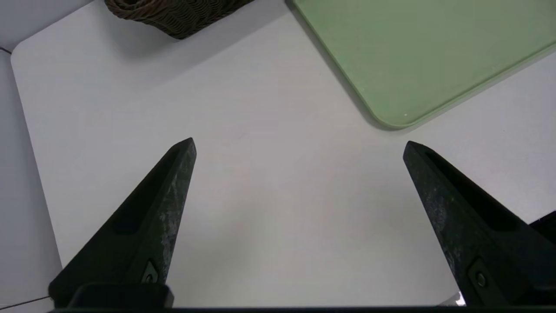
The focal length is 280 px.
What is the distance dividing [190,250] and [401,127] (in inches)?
11.00

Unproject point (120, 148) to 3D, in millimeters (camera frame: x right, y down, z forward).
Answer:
(-212, -13, 375)

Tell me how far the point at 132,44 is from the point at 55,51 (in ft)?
0.446

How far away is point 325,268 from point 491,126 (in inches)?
9.41

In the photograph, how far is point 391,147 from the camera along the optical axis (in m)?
0.317

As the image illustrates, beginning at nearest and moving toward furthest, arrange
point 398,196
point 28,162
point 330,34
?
point 398,196 → point 330,34 → point 28,162

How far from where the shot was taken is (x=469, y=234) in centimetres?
7.9

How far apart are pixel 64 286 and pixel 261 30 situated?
1.263 ft

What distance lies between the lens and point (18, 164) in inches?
14.96

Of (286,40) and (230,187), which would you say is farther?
(286,40)

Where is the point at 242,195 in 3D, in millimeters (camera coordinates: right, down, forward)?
(-42, 43, 332)

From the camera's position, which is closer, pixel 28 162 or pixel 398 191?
pixel 398 191

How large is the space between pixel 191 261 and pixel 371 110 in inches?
10.65

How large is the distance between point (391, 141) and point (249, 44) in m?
0.226

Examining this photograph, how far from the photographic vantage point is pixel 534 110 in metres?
0.302

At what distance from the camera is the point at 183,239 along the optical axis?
330 mm

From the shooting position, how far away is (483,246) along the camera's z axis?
0.240 ft

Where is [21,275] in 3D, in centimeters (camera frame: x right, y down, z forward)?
(-29.1, 13.3, 31.5)

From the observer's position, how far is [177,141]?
1.192 feet

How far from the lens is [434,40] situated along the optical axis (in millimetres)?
338

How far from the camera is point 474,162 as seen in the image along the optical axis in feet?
0.979

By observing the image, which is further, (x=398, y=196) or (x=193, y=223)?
(x=193, y=223)

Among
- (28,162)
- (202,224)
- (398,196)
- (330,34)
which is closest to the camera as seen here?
(398,196)
